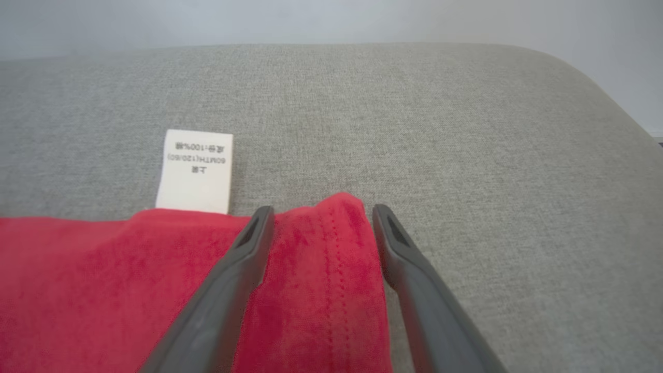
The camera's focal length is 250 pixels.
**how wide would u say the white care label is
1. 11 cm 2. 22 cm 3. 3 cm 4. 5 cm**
3

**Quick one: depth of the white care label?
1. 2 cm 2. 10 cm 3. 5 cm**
2

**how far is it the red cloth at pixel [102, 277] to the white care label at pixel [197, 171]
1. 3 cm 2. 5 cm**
2

